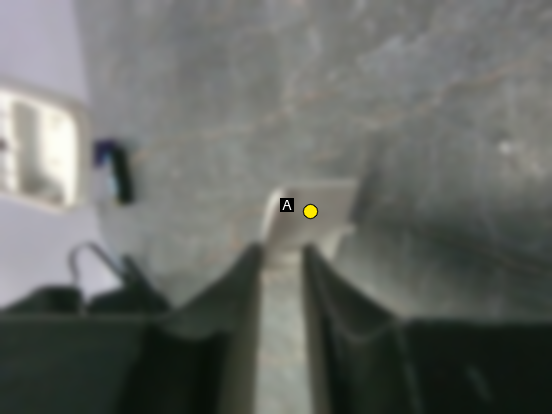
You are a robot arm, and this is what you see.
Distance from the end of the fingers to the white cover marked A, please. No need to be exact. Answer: That's about 2 cm.
